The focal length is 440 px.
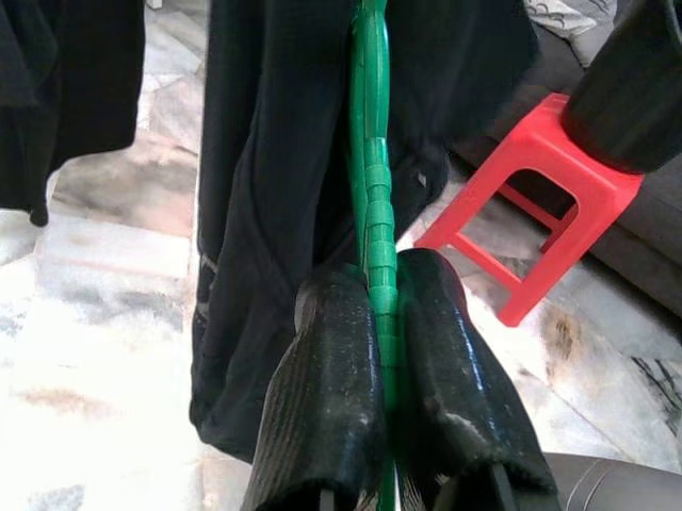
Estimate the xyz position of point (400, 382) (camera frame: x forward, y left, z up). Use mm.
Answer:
(68, -9, -20)

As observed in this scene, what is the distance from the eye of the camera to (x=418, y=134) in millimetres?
135

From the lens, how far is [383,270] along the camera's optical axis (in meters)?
0.081

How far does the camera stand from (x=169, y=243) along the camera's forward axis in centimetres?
100.8

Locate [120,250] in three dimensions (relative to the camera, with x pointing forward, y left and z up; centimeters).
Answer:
(96.7, 49.6, 0.8)

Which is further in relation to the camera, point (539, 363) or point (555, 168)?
point (539, 363)

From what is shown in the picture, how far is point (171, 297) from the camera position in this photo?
928mm

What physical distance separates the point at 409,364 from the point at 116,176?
47.38 inches

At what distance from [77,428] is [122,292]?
275 millimetres

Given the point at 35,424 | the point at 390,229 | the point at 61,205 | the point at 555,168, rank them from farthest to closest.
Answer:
the point at 61,205, the point at 555,168, the point at 35,424, the point at 390,229

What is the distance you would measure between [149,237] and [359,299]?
3.404 ft

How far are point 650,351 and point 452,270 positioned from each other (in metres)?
1.376

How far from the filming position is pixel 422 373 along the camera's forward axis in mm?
60

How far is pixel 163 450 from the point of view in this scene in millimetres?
758

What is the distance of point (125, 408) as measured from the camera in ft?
2.567

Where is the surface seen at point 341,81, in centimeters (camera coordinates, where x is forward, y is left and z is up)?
(11.6, 0.0, 4.6)

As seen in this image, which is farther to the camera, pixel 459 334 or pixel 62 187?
pixel 62 187

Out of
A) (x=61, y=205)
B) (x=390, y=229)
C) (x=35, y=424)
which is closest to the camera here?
(x=390, y=229)

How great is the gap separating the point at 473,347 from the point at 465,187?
3.170 feet

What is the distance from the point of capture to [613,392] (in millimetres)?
1060

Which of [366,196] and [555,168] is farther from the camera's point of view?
[555,168]

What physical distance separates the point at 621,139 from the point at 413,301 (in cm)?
95.5

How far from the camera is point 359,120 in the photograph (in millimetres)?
107
